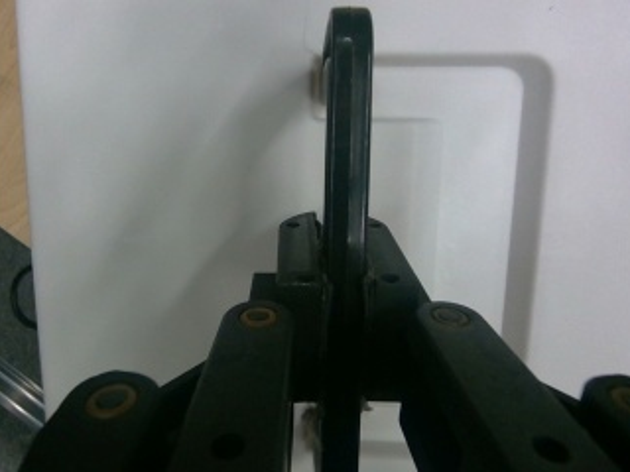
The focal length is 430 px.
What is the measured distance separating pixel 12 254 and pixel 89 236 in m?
1.015

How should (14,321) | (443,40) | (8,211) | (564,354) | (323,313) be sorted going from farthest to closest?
1. (14,321)
2. (8,211)
3. (564,354)
4. (443,40)
5. (323,313)

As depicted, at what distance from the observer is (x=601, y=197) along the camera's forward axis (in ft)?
0.581

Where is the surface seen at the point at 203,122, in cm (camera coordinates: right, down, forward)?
(-4.6, -4.6, 17.2)

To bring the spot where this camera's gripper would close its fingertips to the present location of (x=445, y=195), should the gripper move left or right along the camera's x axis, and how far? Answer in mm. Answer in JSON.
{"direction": "right", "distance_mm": 51}

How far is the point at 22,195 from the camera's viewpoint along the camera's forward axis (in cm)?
27.5

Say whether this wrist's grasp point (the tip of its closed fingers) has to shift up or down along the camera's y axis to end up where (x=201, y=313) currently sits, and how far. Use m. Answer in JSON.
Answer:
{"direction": "down", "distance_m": 0.027}

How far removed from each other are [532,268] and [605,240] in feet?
0.098

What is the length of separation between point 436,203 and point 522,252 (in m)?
0.042

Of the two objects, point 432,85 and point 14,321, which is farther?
point 14,321

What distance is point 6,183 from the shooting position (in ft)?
0.899

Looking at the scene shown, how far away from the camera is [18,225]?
27.7 cm

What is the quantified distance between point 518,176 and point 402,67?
0.064 metres

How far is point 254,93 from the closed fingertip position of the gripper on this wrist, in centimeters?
9.0

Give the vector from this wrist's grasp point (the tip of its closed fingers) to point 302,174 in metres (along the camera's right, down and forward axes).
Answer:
(-0.008, -0.033, 0.062)

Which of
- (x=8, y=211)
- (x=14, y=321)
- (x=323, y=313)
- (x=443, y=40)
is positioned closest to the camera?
(x=323, y=313)

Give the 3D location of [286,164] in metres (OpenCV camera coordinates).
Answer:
(-0.012, -0.029, 0.175)

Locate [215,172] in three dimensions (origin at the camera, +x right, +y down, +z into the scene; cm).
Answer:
(-4.1, -2.7, 17.5)

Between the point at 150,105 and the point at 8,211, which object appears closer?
the point at 150,105

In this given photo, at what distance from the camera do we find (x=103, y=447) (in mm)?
49

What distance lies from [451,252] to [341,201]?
0.115m

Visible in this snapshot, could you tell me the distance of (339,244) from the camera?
0.082 metres

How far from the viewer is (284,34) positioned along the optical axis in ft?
0.545

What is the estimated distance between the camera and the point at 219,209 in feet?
0.584

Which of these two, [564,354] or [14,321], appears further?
[14,321]

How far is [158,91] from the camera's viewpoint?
0.556ft

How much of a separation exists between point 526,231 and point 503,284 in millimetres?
24
